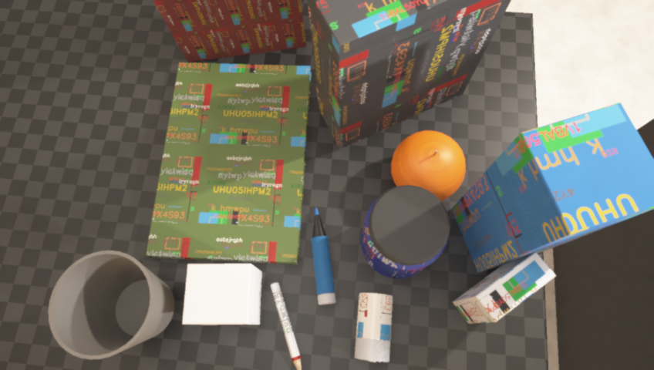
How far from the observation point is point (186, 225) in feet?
1.568

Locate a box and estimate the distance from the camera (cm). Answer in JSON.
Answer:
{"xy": [557, 187], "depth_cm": 28.8}

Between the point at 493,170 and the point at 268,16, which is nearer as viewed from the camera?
the point at 493,170

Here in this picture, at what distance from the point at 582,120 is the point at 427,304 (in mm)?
239

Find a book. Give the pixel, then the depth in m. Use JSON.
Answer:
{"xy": [233, 164], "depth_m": 0.497}

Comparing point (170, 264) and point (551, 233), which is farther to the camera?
point (170, 264)

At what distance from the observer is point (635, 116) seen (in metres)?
1.251

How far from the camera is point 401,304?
18.15 inches

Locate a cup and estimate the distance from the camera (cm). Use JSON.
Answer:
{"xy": [108, 305], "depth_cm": 45.3}

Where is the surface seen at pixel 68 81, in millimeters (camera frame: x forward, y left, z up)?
(552, 316, 127)

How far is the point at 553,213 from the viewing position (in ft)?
0.955

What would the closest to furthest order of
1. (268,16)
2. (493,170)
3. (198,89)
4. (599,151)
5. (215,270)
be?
(599,151) → (493,170) → (215,270) → (268,16) → (198,89)

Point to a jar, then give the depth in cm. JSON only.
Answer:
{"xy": [405, 231], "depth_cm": 38.5}

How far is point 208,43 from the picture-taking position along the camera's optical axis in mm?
526

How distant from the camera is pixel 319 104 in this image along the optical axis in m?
0.512

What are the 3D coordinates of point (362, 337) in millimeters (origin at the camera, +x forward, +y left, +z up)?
(425, -33, -143)

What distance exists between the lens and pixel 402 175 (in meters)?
0.448

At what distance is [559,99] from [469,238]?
1.002 m

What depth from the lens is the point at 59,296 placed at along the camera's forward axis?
391 millimetres

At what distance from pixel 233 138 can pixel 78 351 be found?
25.2cm

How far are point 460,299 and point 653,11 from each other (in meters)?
1.402
